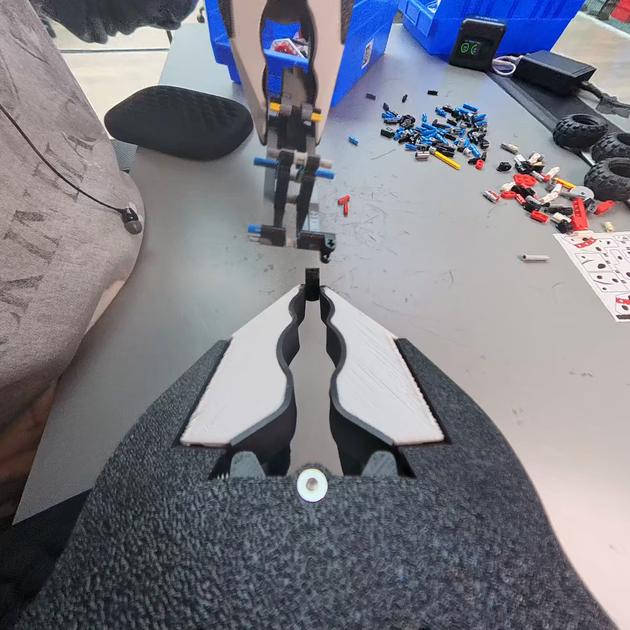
Q1. If I drew a straight line from the sticker sheet @ (x=603, y=269) to the grey pin @ (x=535, y=258), how long would it be in inches?
A1. 2.7

Q2. Quick check: how far is pixel (x=413, y=434) from pixel (x=441, y=434) in inches?
A2. 0.3

Q3. Between pixel (x=206, y=205) and pixel (x=295, y=375), what's the distance in inches?
A3. 8.4

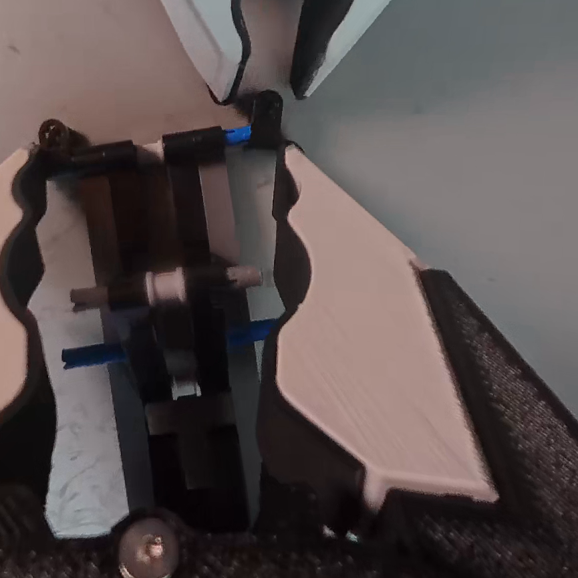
Q4. If I drew a straight line from pixel (x=422, y=51) to pixel (x=263, y=384), how long would it be in inches?
A4. 4.7

Q5. Quick check: how far is pixel (x=115, y=335) from pixel (x=184, y=279) in inches?
A5. 1.5

Q6. Between pixel (x=15, y=244) and pixel (x=204, y=347), what's the distance in inches?
A6. 2.1

